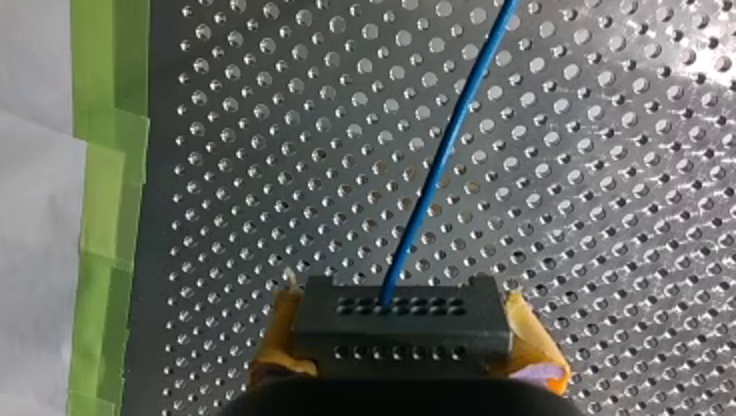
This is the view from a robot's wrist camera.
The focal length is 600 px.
1. Are the camera and the surface at <603, 321> separated by more than 600 mm? Answer yes or no.
No
2. If you measured straight from the surface at <603, 321> to the surface at <653, 333> with a ruler, what would you get?
34 mm
3. How far from the camera would you say the surface at <687, 49> is?
336 mm
4. Where along the depth axis is the surface at <63, 97>, counting from the camera?
401 mm
5. How far do you reckon the surface at <675, 277> is from the surface at <703, 221>?
40 mm
6. How far off is the surface at <653, 333> from whoever took this picture?
395 mm
